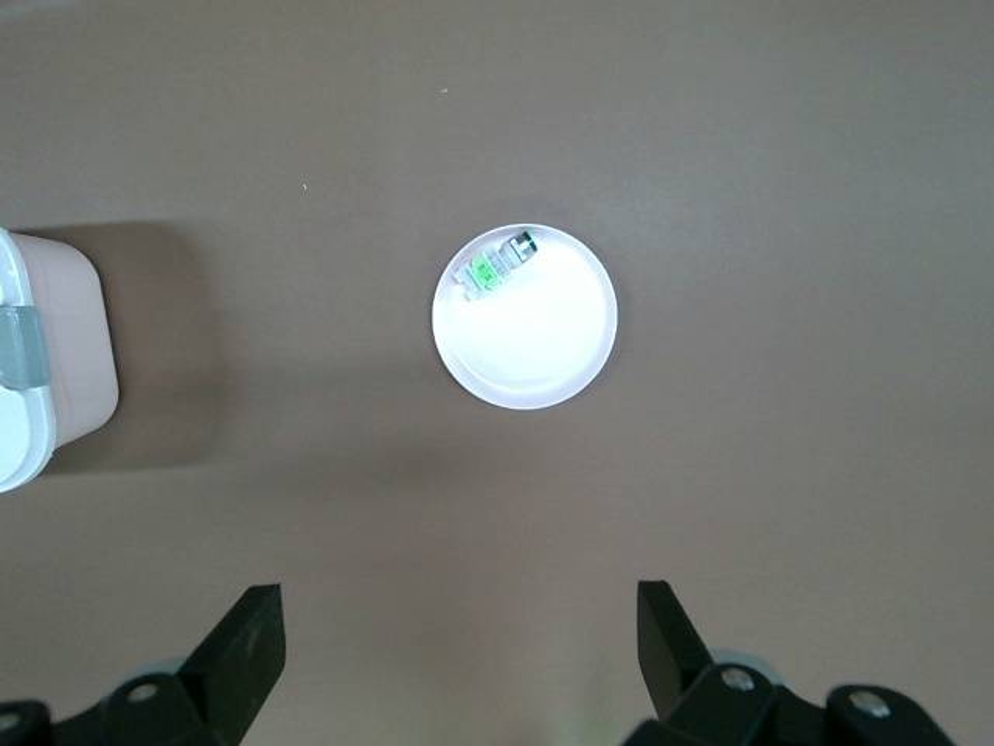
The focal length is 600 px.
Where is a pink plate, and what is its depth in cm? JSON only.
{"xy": [536, 350], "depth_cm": 61.9}
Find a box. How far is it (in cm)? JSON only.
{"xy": [47, 366], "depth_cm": 48.5}
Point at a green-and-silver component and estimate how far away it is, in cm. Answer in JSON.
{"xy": [497, 264], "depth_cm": 58.1}
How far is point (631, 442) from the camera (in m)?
0.634
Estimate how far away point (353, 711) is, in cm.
68.9
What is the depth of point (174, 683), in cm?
10.8
